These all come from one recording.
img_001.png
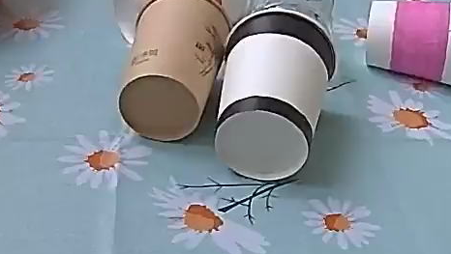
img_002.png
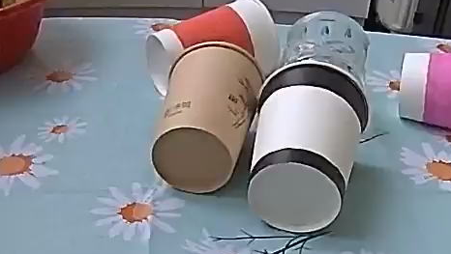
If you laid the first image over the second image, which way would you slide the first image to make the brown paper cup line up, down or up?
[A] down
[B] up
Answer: [A]
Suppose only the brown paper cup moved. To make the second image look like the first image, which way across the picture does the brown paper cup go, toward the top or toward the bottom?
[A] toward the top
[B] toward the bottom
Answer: [A]
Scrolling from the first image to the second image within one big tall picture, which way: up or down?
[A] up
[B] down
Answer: [A]
